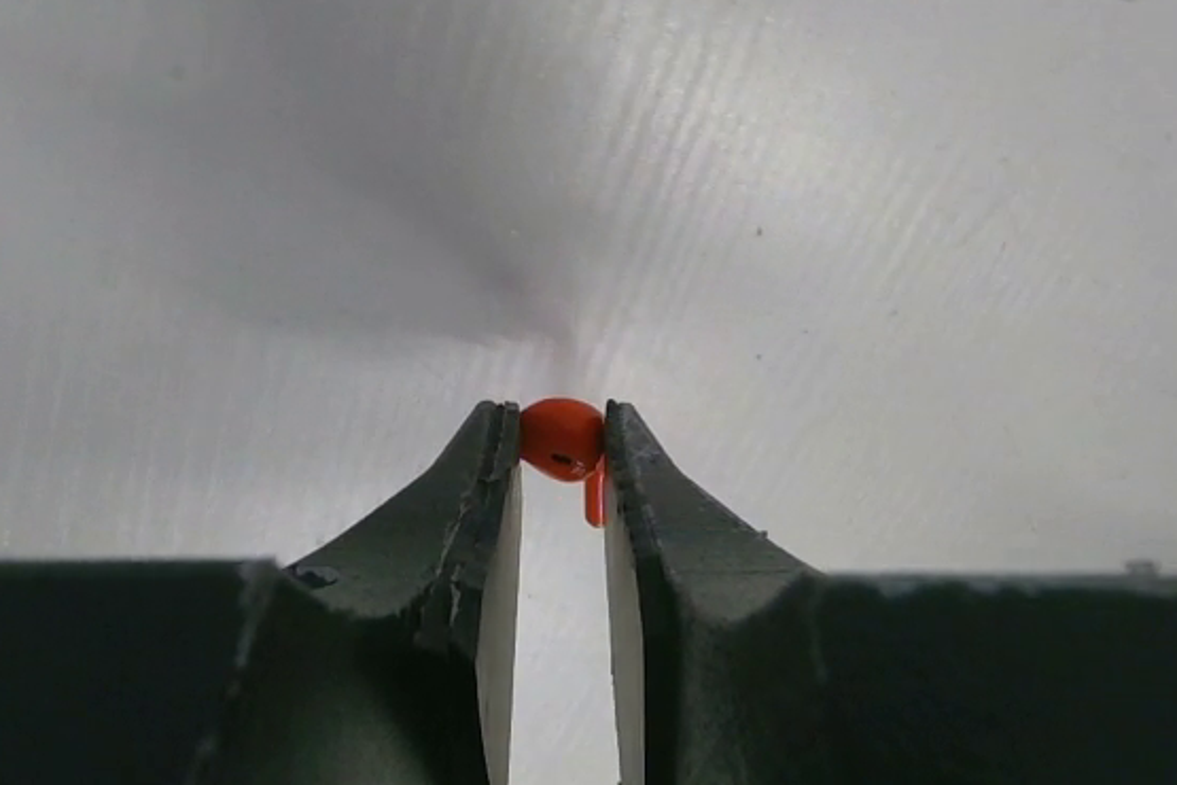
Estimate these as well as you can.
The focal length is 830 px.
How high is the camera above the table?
6.0 inches
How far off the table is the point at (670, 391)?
0.0 inches
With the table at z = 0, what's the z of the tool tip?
1.0 inches
